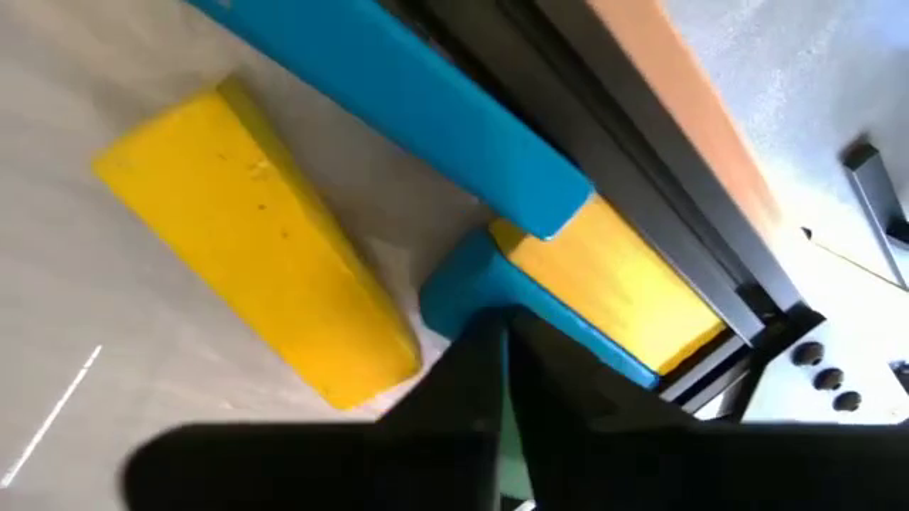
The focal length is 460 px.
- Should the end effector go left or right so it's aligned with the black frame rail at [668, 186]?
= right
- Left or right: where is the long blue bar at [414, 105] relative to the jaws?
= left
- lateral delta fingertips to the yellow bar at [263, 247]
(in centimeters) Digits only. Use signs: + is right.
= -4.7
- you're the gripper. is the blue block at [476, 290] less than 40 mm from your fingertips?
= yes
